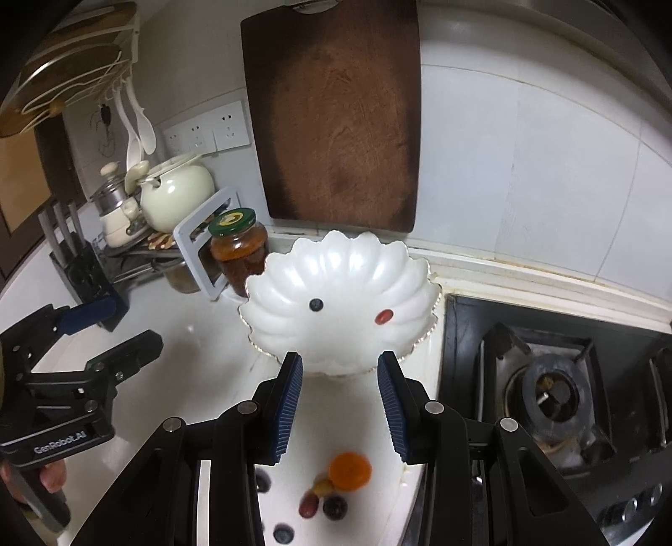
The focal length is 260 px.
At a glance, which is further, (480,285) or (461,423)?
(480,285)

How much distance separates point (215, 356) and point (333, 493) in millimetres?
270

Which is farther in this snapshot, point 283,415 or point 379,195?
point 379,195

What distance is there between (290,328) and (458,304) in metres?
0.274

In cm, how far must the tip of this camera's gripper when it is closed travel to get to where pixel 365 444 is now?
19.6

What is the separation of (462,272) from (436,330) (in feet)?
0.445

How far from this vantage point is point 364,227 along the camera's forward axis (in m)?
0.458

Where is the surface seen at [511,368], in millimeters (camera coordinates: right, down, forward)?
(241, 110, 293)

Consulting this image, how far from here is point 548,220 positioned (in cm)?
31.5

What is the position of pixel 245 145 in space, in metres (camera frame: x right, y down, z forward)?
(-0.175, -0.267, 0.409)

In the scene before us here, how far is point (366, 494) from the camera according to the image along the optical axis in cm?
21.4

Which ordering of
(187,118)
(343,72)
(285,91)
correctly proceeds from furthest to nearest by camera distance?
(187,118) > (285,91) > (343,72)

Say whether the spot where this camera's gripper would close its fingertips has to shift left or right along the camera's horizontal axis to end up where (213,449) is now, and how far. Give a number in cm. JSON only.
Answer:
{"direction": "left", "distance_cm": 3.5}

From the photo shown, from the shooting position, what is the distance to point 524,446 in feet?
0.167

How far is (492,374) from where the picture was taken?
0.838 feet

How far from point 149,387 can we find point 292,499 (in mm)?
295

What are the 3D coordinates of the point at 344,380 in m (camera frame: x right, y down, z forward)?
(0.006, 0.120, 0.327)

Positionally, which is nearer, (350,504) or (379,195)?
(350,504)

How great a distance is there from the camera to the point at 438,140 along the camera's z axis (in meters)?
0.312

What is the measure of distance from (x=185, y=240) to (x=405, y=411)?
1.322 feet

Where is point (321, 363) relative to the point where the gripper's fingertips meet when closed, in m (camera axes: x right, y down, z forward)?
(-0.025, 0.063, 0.209)

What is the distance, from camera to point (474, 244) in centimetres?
40.5

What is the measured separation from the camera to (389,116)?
0.287m

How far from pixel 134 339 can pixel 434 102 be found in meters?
0.412

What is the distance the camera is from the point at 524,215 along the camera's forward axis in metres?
0.331

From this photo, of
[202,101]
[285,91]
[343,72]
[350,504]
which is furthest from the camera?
[202,101]

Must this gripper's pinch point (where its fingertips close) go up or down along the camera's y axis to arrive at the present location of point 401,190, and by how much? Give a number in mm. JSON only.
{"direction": "up", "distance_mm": 182}
